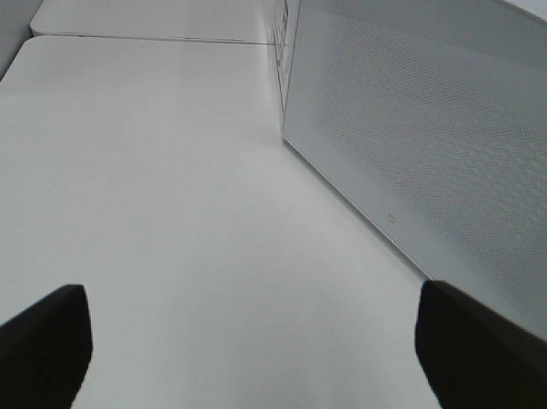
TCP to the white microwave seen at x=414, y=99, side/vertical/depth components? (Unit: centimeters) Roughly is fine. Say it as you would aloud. Right thirteen centimetres, up two centimetres, forward twenty-six centimetres.
